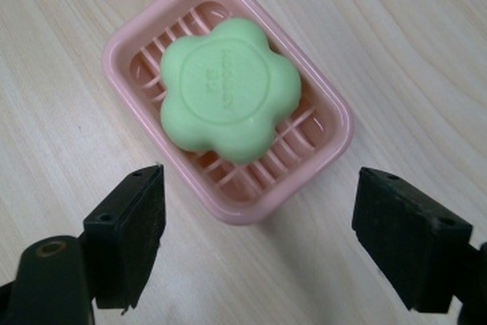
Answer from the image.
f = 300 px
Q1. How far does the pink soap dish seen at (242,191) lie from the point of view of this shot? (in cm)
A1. roughly 15.7 cm

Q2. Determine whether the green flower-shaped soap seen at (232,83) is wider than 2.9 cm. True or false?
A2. true

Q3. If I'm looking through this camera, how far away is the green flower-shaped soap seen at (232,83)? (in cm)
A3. roughly 12.5 cm

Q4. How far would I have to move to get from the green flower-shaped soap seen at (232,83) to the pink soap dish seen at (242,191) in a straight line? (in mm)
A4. roughly 59 mm

